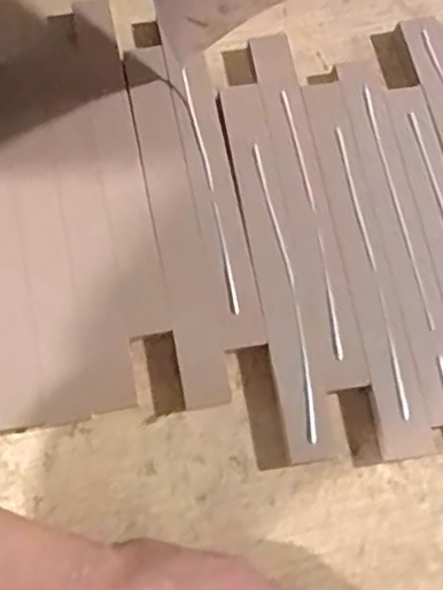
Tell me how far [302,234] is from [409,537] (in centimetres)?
13.7

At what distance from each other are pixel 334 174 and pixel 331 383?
0.330ft

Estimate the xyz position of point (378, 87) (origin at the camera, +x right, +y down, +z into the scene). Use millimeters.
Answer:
(79, -106, 348)

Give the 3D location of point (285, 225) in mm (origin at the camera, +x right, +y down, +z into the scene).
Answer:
(29, -33, 316)

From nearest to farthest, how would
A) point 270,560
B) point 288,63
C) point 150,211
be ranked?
point 270,560
point 150,211
point 288,63

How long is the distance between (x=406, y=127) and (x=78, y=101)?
16.3 cm

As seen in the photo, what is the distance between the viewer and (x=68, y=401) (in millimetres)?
284

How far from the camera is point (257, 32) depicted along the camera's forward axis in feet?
1.147

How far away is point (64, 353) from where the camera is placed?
0.948 feet

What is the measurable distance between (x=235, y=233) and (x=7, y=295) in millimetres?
108

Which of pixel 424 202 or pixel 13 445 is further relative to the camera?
pixel 424 202

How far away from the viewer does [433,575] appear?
285 millimetres

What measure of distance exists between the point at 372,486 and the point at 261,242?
116mm

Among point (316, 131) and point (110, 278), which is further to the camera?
point (316, 131)

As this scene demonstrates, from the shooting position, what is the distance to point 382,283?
31.2 centimetres

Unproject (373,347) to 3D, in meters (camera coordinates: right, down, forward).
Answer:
(0.066, 0.023, 0.302)

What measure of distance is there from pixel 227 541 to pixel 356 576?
5.3 centimetres

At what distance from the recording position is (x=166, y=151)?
32.2 centimetres

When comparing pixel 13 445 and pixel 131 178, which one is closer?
pixel 13 445

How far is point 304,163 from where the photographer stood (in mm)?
327

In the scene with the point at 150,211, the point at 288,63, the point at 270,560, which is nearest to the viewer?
the point at 270,560

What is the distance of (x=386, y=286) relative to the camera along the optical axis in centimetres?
31.1

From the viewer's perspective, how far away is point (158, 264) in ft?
0.993
